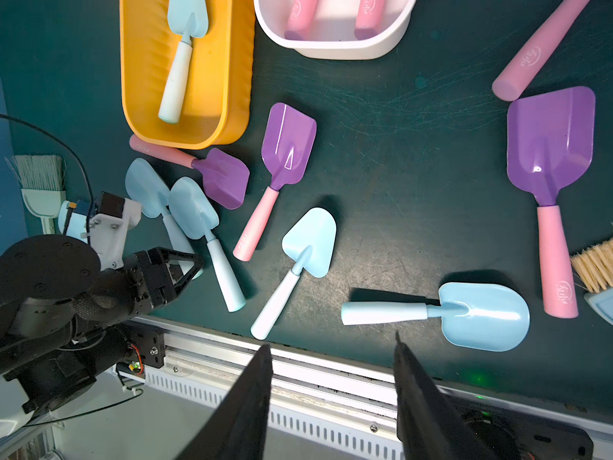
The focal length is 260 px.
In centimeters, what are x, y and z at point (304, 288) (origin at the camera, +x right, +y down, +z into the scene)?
(-0.2, 7.5, 36.8)

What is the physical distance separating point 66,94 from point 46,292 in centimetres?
44.3

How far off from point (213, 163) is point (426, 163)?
0.288 meters

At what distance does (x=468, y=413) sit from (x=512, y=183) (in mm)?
257

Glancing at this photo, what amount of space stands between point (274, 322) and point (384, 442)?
0.213 meters

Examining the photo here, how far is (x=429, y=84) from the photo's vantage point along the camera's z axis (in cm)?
26.5

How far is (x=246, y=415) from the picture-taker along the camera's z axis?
70 millimetres

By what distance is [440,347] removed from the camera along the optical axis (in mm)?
309

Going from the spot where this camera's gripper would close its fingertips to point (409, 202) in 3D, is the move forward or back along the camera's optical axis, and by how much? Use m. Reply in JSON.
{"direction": "forward", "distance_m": 0.197}

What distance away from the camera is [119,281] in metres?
0.308

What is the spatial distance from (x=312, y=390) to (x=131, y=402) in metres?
0.416

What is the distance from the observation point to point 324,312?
36.3cm

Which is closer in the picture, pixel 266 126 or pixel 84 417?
pixel 266 126

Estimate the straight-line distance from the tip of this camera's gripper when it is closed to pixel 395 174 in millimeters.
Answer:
245

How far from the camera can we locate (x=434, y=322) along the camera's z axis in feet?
1.007

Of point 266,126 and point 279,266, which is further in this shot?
point 279,266

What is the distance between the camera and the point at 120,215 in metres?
0.335

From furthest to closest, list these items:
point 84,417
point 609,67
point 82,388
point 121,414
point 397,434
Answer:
point 84,417
point 121,414
point 82,388
point 397,434
point 609,67

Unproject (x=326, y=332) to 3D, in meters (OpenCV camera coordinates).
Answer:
(0.030, 0.133, 0.367)

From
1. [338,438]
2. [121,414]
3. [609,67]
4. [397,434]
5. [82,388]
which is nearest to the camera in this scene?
[609,67]

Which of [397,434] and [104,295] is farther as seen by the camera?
[397,434]

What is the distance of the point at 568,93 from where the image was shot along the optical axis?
0.210 metres

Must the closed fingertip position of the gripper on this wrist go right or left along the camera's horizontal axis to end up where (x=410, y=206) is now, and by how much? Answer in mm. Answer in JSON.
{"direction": "right", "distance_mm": 114}

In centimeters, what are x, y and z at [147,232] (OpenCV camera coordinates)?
(-27.0, 0.3, 46.7)

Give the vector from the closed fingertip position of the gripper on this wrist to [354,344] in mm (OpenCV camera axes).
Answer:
(58, 98, 257)

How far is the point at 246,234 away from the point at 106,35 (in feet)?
1.265

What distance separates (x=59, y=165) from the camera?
0.516 metres
